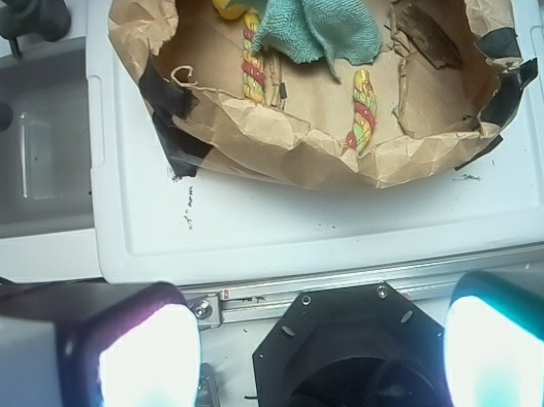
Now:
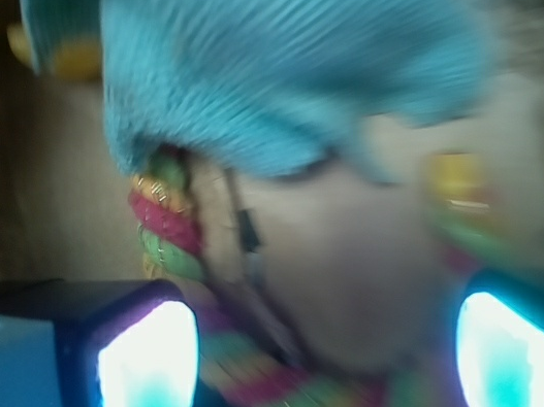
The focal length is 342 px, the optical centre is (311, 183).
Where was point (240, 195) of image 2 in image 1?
[281, 76]
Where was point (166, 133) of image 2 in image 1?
[279, 34]
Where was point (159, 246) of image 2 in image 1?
[253, 82]
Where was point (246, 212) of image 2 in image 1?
[283, 83]
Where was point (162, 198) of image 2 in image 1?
[257, 66]
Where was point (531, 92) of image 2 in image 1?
[396, 59]
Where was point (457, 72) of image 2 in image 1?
[370, 44]
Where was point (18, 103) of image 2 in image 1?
[186, 21]
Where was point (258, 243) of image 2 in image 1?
[285, 95]
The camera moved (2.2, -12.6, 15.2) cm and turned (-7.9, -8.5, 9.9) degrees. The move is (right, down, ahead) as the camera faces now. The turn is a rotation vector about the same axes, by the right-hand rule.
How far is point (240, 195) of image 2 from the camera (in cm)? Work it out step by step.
In image 1: (281, 76)
Lens distortion: small
Corrected for the turn = (281, 76) rotated by (7.9, 8.5, -9.9) degrees = (308, 25)
Parallax in y = 25 − 195 = -170 px
Pixels from centre = 25 − 183 = -158 px
Depth = (focal length × move down − pixels from centre × move ahead) / parallax = (342 × (-12.6) − (-158) × 15.2) / (-170) = (-4309.2 − (-2401.6)) / (-170) = -1907.6 / (-170) = 11.2 cm
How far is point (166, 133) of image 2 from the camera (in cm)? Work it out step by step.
In image 1: (279, 34)
Lens distortion: small
Corrected for the turn = (279, 34) rotated by (7.9, 8.5, -9.9) degrees = (298, -20)
Parallax in y = -20 − 133 = -153 px
Pixels from centre = -20 − 183 = -203 px
Depth = (focal length × move down − pixels from centre × move ahead) / parallax = (342 × (-12.6) − (-203) × 15.2) / (-153) = (-4309.2 − (-3085.6)) / (-153) = -1223.6 / (-153) = 8.0 cm
